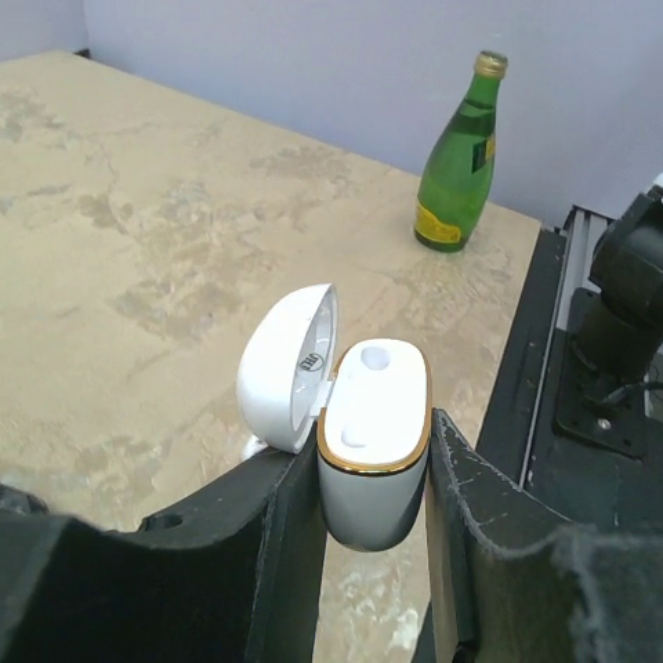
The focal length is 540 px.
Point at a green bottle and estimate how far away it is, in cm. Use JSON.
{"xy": [456, 180], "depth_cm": 50.6}
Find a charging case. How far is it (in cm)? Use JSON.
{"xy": [369, 404], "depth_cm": 11.7}
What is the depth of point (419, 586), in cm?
30.1
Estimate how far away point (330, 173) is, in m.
0.635
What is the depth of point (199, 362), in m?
0.384
